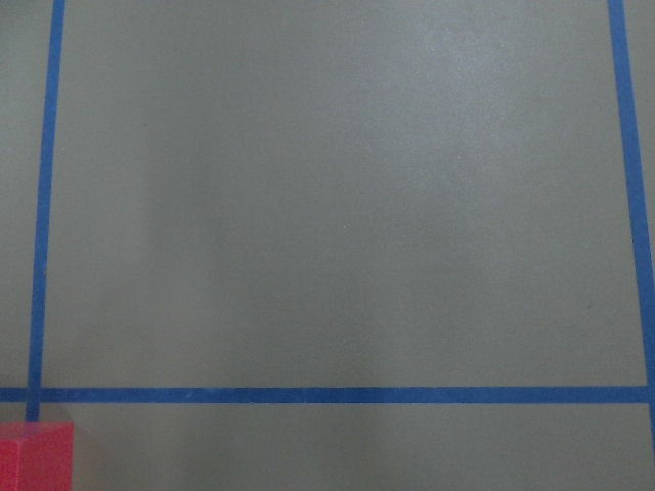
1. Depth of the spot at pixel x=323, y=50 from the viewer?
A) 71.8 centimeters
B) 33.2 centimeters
B
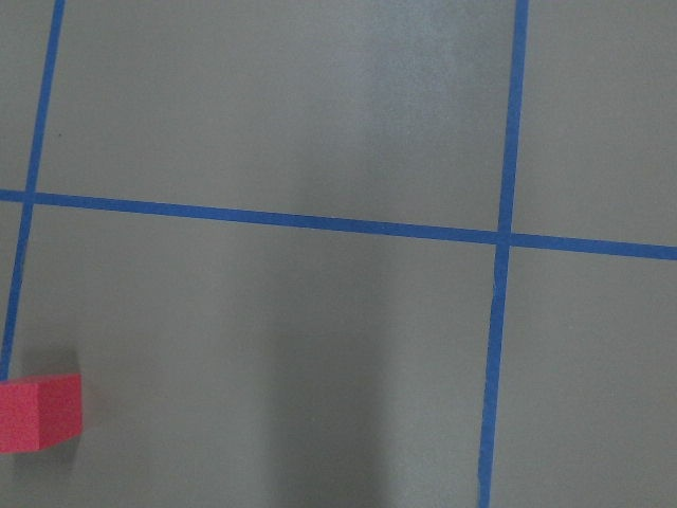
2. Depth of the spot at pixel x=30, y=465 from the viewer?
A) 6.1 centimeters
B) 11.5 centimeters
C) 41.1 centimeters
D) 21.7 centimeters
C
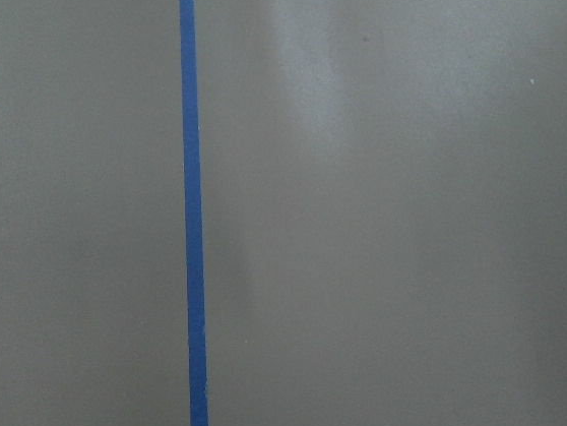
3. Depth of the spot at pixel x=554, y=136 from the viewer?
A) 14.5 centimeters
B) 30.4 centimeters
B
